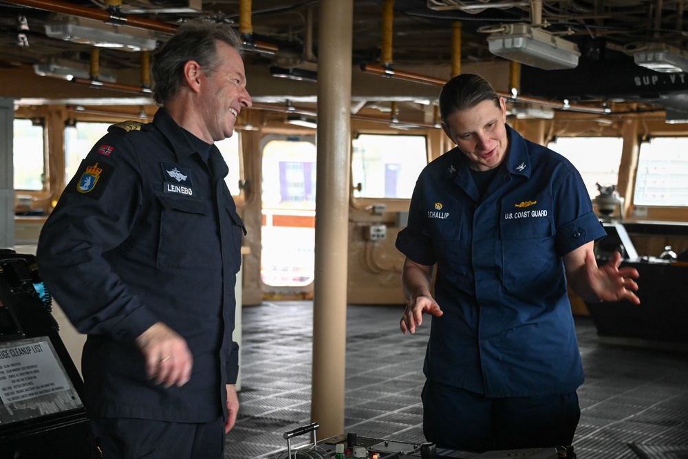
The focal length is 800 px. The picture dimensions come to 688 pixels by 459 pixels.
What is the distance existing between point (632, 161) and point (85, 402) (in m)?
9.15

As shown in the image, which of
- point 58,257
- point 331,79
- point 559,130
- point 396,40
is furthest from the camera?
point 559,130

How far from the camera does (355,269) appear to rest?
35.1 feet

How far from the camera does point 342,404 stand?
165 inches

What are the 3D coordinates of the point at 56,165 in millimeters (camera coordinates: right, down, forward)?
(-3486, -775, 9688)

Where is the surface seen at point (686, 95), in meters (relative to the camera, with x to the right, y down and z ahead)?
(2.63, -1.03, 6.14)

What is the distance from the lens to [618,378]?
6.45 meters

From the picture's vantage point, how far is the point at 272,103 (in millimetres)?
8727

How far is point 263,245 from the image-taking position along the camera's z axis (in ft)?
36.3

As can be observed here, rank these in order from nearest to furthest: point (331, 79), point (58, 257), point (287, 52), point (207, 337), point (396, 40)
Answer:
point (58, 257)
point (207, 337)
point (331, 79)
point (287, 52)
point (396, 40)

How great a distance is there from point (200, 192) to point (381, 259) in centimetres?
889

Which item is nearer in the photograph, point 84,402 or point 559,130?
point 84,402

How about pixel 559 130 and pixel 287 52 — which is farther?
pixel 559 130

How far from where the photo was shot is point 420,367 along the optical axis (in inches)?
268

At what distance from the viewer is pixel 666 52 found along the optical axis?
15.8 feet

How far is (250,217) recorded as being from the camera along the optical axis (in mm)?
10453

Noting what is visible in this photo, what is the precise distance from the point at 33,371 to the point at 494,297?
117 centimetres

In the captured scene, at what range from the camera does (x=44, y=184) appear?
9.65 metres

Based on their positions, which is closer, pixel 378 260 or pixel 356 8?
pixel 356 8

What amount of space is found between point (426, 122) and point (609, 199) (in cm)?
245

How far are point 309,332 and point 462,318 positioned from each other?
6.37m

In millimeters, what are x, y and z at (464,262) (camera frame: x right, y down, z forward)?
(333, 91, 2205)

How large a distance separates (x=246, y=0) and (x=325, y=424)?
2.28 metres
